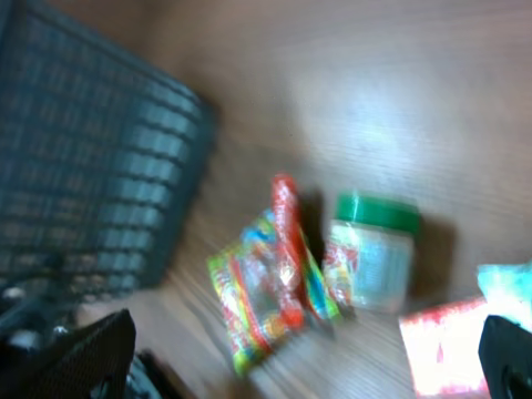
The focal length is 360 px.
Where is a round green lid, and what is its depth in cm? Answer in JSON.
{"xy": [366, 210], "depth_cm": 27.1}
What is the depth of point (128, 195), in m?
0.483
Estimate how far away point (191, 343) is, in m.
0.485
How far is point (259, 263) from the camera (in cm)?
39.0
